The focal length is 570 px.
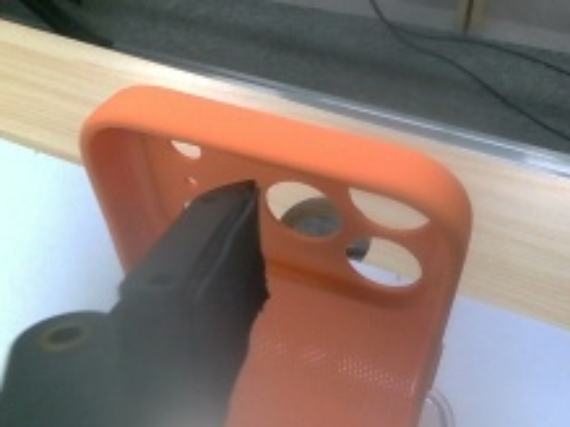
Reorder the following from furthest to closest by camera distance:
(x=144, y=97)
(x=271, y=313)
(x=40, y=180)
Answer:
(x=40, y=180), (x=271, y=313), (x=144, y=97)

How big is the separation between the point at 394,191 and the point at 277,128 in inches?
0.93

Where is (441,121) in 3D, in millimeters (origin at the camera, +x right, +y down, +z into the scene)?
(366, -216, 1280)

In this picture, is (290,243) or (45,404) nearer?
(45,404)

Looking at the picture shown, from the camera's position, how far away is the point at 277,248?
0.12m

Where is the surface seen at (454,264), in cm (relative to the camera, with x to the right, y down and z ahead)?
(3.1, 0.9, 10.2)

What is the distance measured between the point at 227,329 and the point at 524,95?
4.552 feet

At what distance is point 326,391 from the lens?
161 millimetres

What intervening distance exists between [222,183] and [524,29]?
1538mm

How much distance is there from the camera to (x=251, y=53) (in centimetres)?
146.5

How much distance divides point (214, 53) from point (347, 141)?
57.05 inches

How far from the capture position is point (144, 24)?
1.57 metres

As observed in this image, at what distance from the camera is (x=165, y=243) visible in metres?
0.08

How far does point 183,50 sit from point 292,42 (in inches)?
11.03

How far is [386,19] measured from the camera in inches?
59.03

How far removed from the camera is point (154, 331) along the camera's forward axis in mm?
69

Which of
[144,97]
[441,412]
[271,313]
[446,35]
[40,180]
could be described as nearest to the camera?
[144,97]

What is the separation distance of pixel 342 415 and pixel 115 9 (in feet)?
5.40

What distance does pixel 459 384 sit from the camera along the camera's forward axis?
0.720 feet

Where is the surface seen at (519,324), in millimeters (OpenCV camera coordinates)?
(99, 47, 231)

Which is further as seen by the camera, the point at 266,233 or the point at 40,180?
the point at 40,180

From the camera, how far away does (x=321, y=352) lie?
0.488 ft
